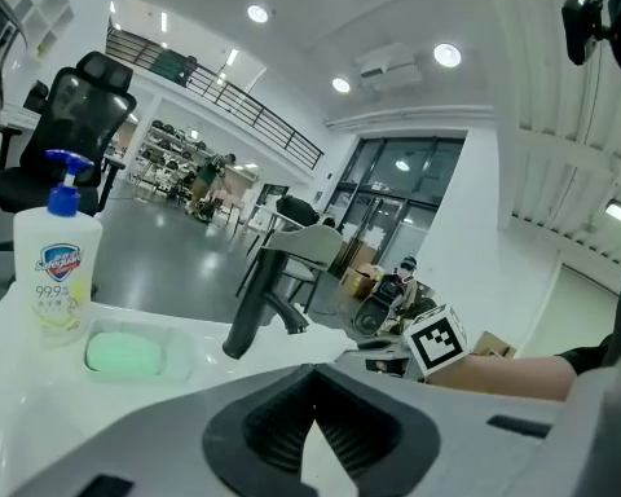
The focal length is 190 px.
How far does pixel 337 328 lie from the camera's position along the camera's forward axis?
1.882 meters

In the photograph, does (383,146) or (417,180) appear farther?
(383,146)

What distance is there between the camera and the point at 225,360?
0.255 metres

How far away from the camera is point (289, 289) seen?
88.72 inches

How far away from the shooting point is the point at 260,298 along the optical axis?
0.264m

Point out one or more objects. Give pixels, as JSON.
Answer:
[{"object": "green soap", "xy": [127, 355]}]

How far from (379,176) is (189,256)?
5.357 meters

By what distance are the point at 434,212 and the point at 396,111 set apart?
302.6 centimetres

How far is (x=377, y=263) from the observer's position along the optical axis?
454.8 cm

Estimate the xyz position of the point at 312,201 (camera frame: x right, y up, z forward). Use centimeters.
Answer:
(6.7, 161.8, 664.8)

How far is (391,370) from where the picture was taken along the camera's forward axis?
0.233 m

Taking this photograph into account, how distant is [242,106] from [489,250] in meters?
6.899

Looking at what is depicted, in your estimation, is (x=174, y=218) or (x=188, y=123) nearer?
(x=174, y=218)

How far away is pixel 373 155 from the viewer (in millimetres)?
5844

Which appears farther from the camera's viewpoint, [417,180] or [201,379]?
[417,180]

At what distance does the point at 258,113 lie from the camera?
5451 millimetres

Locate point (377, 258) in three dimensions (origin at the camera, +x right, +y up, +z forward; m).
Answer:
(1.606, -0.220, 4.588)

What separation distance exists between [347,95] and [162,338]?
24.372 ft
